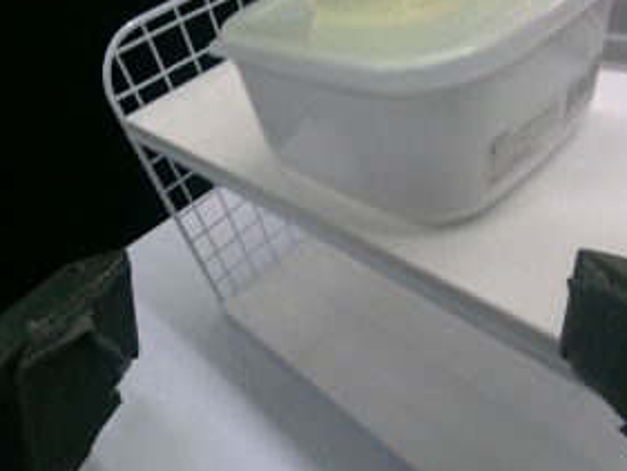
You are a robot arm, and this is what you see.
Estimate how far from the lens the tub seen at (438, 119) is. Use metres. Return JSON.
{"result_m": 0.137}
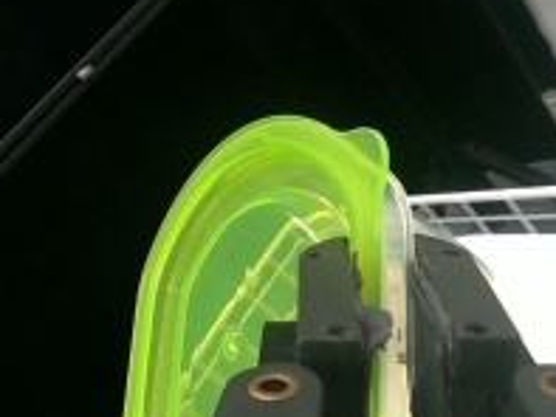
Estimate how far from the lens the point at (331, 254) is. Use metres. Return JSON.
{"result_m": 0.122}
